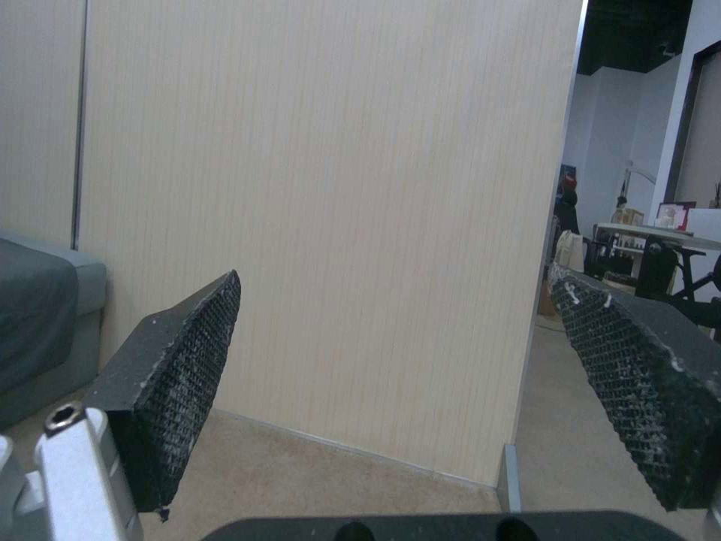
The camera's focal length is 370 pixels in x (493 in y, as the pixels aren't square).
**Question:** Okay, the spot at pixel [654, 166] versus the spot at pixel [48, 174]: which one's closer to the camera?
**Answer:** spot at pixel [48, 174]

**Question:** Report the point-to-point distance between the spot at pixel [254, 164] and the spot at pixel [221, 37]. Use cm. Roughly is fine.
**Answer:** 25

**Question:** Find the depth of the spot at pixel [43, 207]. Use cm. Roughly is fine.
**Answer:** 104

